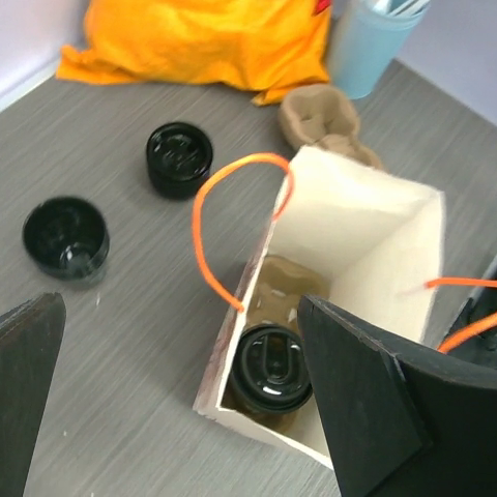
Edge to edge, how wide is the small round black disposable cup at column 65, row 232, in metres?
0.093 m.

Work out whether the black lid at column 269, row 378 or the small round black disposable cup at column 65, row 232 is the more distant one.
The small round black disposable cup.

